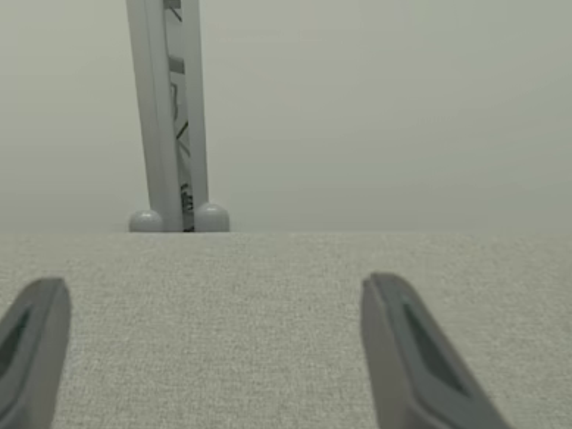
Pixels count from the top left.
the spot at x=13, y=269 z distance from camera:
44.2 cm.
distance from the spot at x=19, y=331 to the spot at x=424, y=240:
42.5 cm.
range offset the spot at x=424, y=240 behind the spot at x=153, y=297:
8.4 cm.
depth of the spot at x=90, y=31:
71.0 cm.
